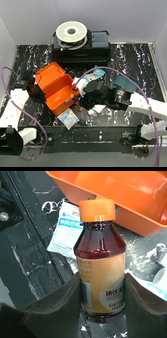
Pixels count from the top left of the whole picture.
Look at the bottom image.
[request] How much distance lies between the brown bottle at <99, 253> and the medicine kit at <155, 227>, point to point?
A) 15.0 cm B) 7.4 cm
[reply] A
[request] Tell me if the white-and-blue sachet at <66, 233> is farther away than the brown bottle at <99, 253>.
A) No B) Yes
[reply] B
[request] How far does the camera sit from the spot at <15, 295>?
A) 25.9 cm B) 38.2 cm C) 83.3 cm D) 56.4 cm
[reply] B
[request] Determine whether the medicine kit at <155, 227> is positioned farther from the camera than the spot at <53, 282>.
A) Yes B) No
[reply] B
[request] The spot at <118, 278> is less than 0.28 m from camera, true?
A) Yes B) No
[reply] A
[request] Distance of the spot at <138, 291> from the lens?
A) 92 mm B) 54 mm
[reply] A
